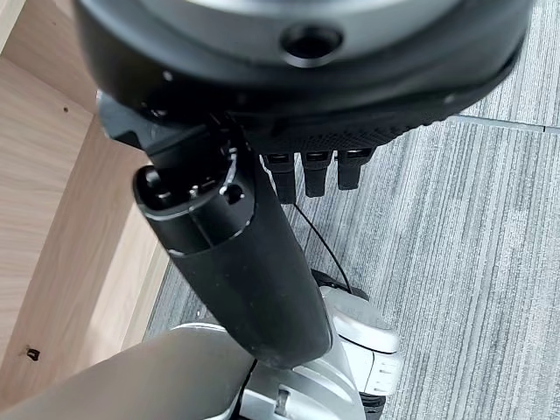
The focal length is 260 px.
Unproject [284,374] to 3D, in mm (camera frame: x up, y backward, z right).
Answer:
(-80, -137, 3)

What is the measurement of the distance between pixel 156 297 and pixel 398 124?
2.307ft

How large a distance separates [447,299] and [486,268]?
0.094 meters

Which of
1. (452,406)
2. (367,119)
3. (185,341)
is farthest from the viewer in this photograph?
(452,406)

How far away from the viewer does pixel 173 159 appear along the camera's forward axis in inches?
2.37

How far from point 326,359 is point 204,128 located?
150 millimetres

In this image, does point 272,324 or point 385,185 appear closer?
point 272,324

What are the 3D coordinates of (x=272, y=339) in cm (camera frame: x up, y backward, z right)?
(-3.6, -7.9, -0.2)

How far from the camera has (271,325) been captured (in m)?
0.076

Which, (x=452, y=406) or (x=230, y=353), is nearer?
(x=230, y=353)

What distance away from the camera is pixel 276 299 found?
74 millimetres

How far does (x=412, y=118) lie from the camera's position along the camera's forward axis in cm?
6.1

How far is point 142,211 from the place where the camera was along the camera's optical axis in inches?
2.40

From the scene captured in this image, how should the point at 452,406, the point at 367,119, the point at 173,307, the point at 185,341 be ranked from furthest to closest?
the point at 173,307
the point at 452,406
the point at 185,341
the point at 367,119

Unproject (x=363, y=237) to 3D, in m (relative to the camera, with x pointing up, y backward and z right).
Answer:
(-0.041, -0.574, 0.186)

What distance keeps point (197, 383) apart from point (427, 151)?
0.616 metres

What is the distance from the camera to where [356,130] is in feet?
0.218

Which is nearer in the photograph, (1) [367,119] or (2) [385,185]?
(1) [367,119]

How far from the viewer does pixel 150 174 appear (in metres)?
0.065

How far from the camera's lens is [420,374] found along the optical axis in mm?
508

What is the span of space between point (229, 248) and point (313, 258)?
21.49 inches

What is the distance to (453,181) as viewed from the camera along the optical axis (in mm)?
548

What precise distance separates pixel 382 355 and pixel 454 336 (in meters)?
0.334
